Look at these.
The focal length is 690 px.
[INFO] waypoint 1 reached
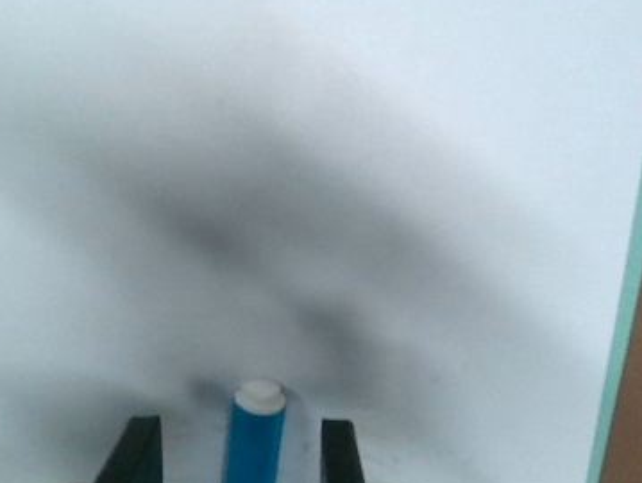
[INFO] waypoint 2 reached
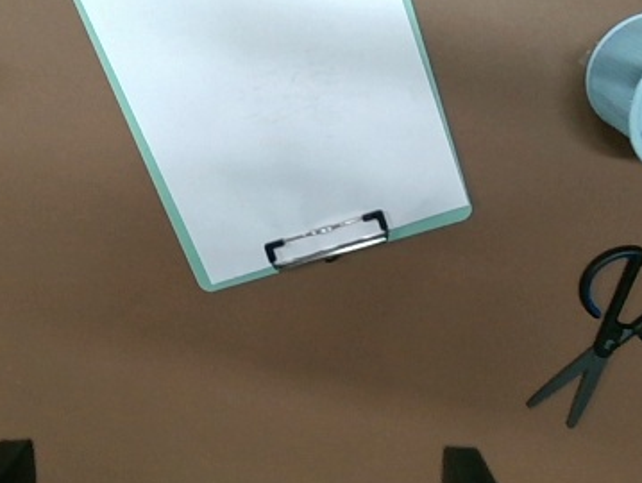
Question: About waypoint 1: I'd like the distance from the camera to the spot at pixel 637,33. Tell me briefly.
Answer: Approximately 19.6 centimetres.

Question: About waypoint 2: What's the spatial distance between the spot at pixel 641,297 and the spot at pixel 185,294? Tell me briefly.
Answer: About 35.5 centimetres, straight-line.

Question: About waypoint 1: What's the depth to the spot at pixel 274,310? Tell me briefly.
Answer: Estimated at 20.9 centimetres.

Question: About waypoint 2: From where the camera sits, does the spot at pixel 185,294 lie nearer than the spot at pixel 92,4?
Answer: no

